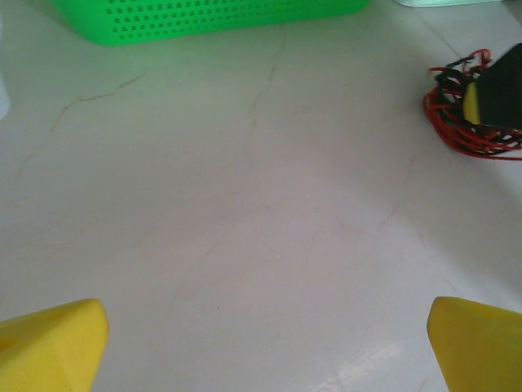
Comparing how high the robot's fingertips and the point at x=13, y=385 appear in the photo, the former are higher.
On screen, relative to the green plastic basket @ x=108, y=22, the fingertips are lower.
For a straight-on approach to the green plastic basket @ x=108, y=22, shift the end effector 4.7 inches to the left and 3.4 inches up.
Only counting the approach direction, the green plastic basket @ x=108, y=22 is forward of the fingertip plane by 8.0 inches.
